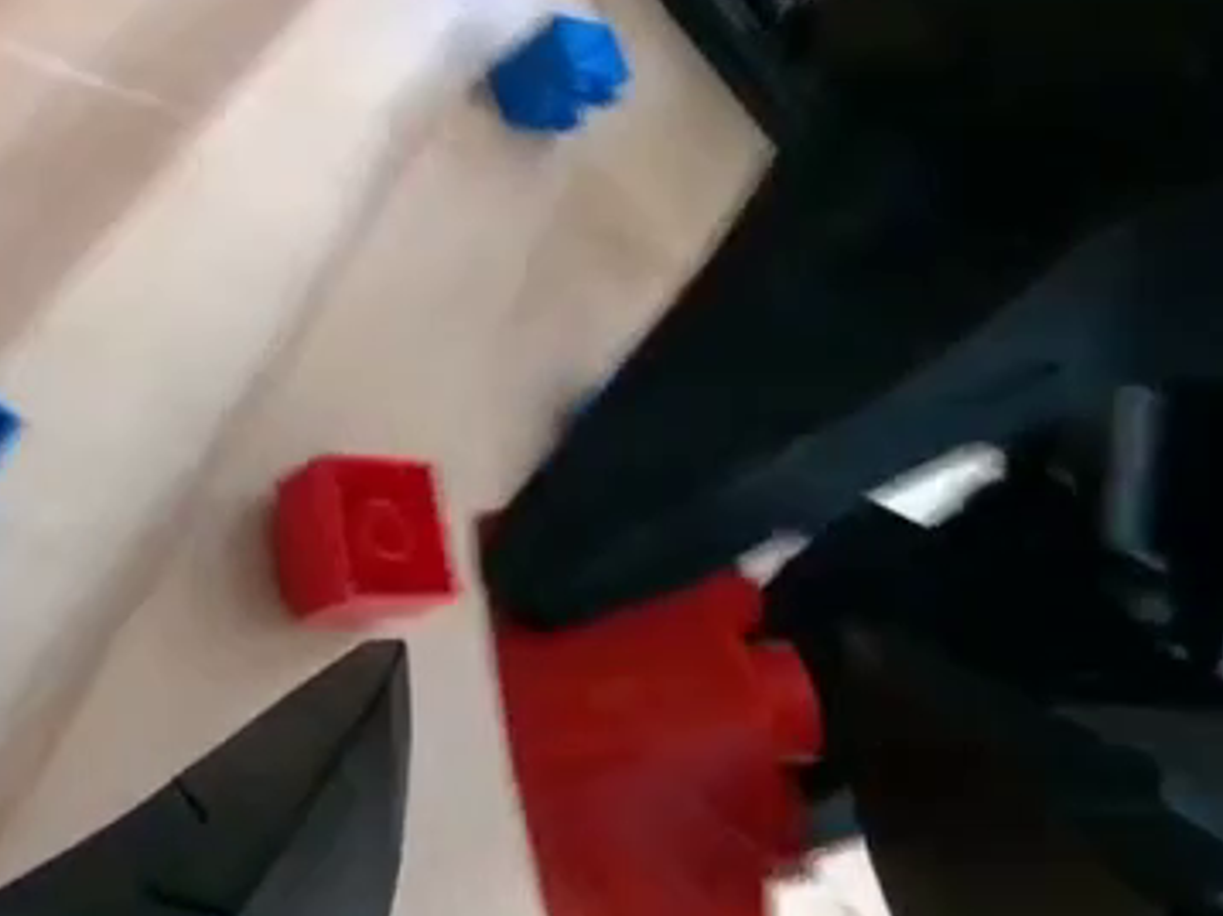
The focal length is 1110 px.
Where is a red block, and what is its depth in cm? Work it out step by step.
Pixel: (356, 517)
Edges: (276, 554), (443, 520)
Apparent span = sqrt((443 - 276)^2 + (554 - 520)^2) = 170 px
Physical span ≈ 3.7 cm
Depth = focal length * physical span / apparent span = 1110 * 3.7 / 170 = 24.2 cm
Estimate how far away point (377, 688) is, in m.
0.090
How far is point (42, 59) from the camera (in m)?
0.237
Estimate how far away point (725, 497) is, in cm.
9.2
